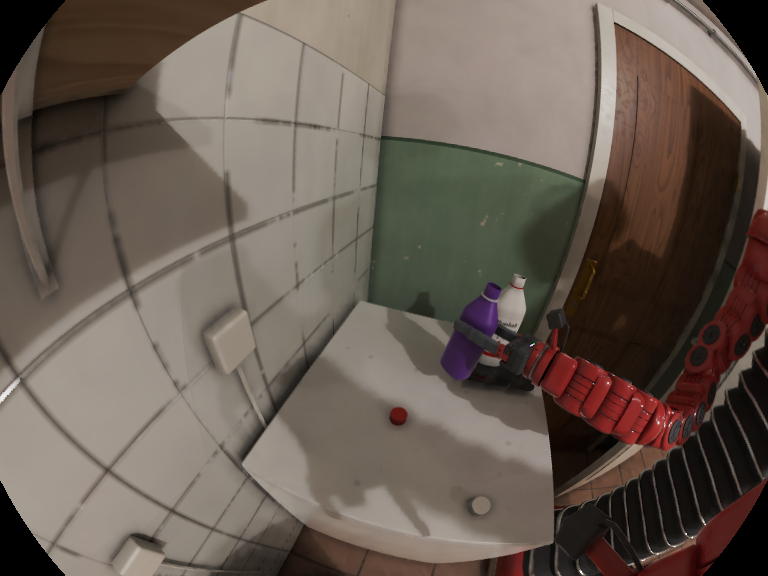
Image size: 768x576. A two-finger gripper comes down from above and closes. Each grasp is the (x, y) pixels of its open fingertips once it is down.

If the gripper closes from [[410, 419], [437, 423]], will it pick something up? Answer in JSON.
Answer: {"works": false, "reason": "misses"}

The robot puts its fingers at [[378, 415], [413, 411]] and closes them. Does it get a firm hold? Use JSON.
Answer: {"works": true}

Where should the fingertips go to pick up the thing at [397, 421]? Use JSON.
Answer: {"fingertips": [[383, 415], [410, 421]]}

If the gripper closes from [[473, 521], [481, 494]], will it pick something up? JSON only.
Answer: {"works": true}

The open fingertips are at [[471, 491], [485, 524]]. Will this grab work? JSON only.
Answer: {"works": true}

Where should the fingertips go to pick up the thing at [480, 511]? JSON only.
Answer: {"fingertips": [[469, 495], [484, 519]]}

